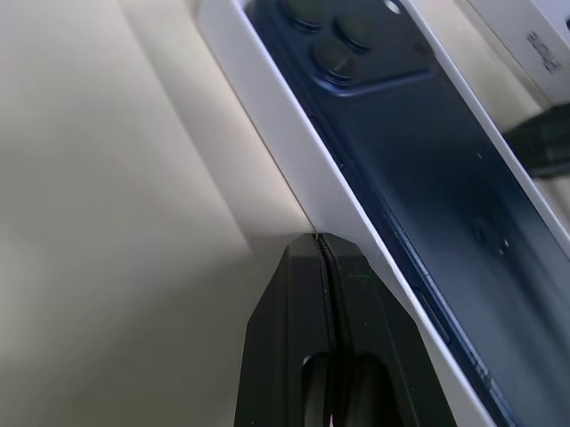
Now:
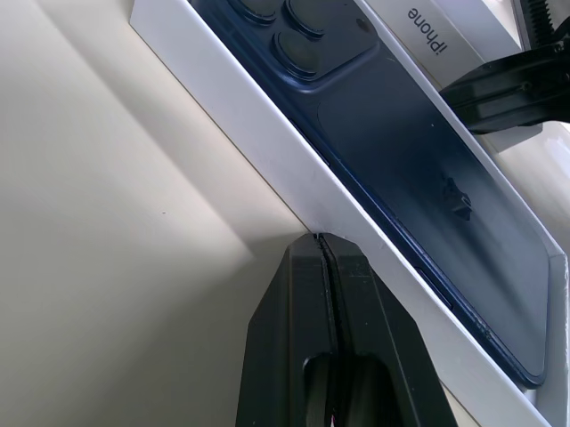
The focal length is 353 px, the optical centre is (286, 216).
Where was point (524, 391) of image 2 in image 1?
out of view
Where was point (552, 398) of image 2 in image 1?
out of view
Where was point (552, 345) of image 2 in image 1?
out of view
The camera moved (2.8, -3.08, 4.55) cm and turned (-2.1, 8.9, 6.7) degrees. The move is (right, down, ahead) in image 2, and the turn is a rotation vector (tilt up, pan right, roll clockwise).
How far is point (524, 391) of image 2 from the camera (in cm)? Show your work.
Same point in image 1: out of view, so can't triangulate
Estimated depth ≈ 10.2 cm
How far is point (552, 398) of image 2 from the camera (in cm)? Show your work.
Same point in image 1: out of view, so can't triangulate
Estimated depth ≈ 10.8 cm
